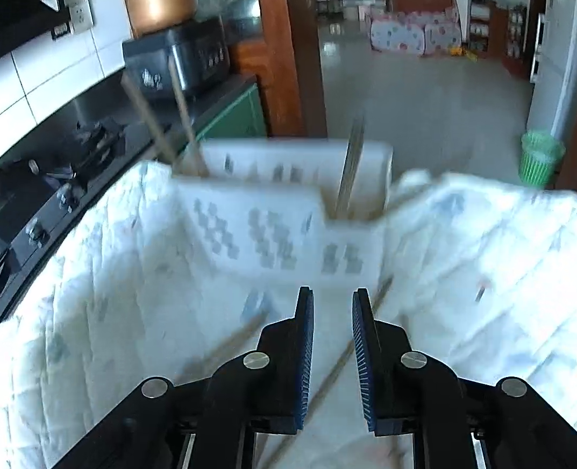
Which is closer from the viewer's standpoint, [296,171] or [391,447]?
[391,447]

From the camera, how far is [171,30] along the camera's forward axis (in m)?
0.738

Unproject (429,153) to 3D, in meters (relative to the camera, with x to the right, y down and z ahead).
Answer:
(0.847, -0.490, 1.824)

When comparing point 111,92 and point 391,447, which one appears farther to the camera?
point 111,92

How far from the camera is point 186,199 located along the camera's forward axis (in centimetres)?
30.3

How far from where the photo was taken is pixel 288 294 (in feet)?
1.160

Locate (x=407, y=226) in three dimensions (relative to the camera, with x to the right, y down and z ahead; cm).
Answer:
(14.5, -0.9, 38.6)

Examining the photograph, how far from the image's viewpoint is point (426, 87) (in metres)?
2.519

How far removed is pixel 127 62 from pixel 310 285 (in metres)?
0.922

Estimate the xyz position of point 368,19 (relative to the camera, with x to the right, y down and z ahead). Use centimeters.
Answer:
(93.0, -266.9, 340.0)

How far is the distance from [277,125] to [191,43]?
466 millimetres

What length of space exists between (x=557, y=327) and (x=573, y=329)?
20 millimetres

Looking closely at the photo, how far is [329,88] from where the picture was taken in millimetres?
2725

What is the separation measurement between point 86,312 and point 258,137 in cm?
84.7

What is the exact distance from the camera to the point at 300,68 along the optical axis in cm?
101.3

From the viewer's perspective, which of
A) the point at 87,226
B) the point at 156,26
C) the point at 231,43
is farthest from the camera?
the point at 231,43

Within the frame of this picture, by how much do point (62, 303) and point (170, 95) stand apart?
0.695 m

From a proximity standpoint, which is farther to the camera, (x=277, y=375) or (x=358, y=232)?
(x=358, y=232)

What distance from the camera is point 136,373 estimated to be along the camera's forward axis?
31.0 centimetres

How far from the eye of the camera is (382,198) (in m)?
0.271

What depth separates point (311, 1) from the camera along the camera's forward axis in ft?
3.195

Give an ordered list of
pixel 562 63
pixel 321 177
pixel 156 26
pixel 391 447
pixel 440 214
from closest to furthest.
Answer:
pixel 391 447, pixel 321 177, pixel 440 214, pixel 156 26, pixel 562 63

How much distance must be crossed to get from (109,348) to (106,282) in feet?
0.355
